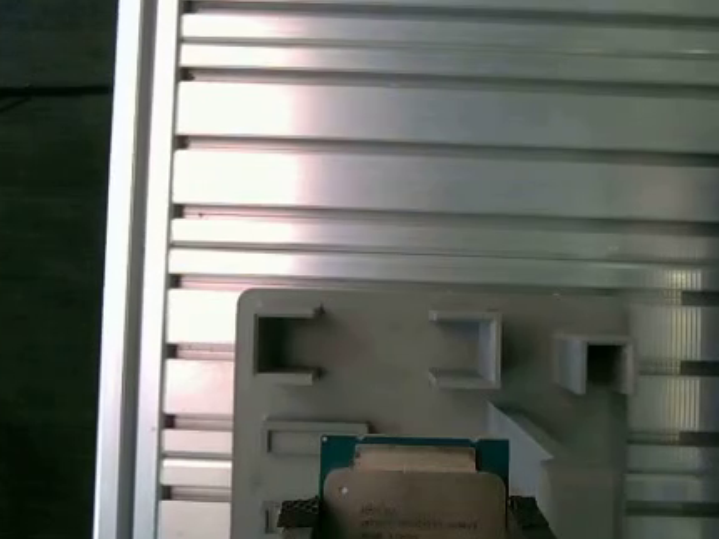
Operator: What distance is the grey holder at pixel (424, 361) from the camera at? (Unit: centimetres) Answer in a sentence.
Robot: The grey holder at pixel (424, 361) has a depth from the camera of 36.7 centimetres.
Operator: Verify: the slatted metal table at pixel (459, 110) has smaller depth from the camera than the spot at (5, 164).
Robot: Yes
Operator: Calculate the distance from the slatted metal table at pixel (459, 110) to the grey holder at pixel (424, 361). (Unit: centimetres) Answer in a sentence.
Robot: Going straight from the slatted metal table at pixel (459, 110) to the grey holder at pixel (424, 361) covers 14.3 centimetres.
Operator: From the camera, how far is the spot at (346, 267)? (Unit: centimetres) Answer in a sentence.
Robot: The spot at (346, 267) sits 37.7 centimetres from the camera.
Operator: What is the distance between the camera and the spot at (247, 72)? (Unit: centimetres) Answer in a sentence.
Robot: From the viewpoint of this photo, the spot at (247, 72) is 38.5 centimetres away.
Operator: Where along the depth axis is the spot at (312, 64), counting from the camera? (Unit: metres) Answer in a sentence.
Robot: The spot at (312, 64) is at a depth of 0.381 metres.
